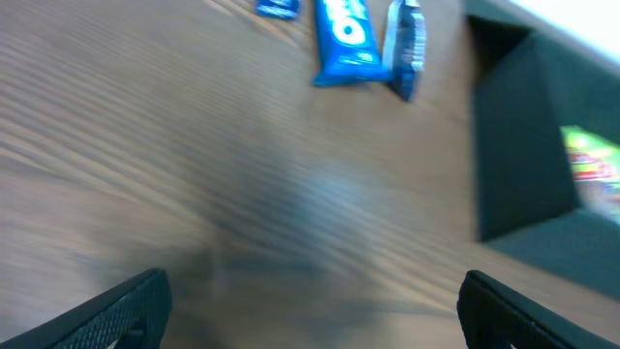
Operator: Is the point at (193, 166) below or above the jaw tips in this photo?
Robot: above
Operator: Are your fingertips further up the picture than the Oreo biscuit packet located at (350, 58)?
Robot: no
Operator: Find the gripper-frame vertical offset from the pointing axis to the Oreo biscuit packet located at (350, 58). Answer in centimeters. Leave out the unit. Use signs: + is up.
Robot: 4.6
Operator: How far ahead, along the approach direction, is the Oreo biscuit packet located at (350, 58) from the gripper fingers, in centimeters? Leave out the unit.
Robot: 18.7
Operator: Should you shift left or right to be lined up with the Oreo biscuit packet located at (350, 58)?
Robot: right
